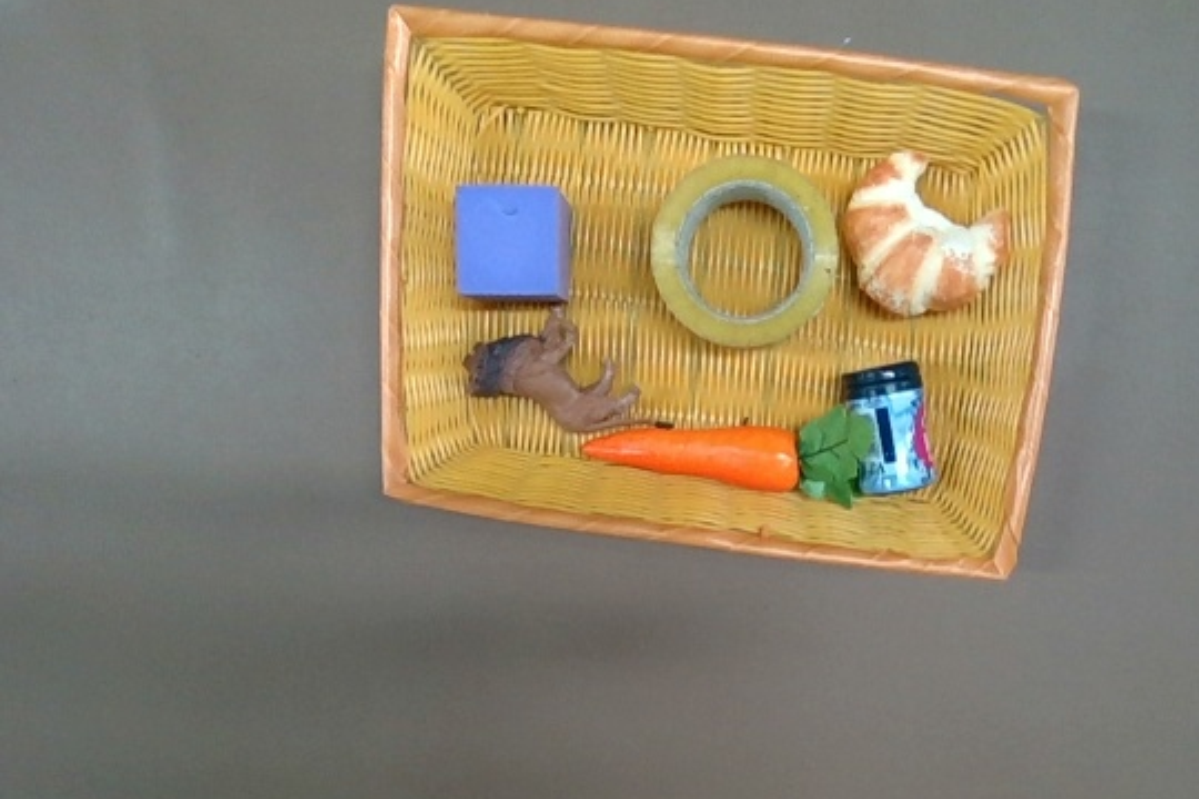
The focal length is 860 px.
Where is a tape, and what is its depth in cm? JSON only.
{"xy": [767, 180], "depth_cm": 50.0}
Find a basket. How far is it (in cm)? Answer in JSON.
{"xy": [605, 114], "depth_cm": 53.2}
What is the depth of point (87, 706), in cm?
62.0
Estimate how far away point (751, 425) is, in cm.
56.9
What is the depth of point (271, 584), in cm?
60.1
